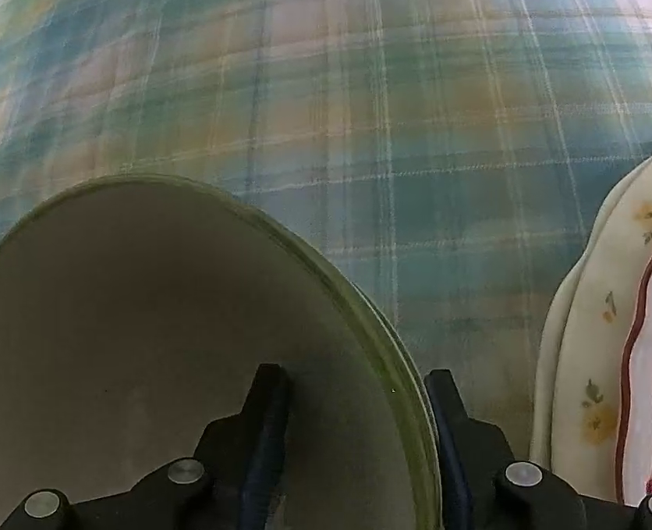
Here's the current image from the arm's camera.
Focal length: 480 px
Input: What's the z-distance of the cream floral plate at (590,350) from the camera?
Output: 4.6 in
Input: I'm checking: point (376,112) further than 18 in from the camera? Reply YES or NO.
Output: NO
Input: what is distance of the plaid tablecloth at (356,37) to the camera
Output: 8.6 in
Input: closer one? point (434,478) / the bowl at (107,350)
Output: Point (434,478)
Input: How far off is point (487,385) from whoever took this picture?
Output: 6.4 in
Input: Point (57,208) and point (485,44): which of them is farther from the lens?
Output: Point (485,44)
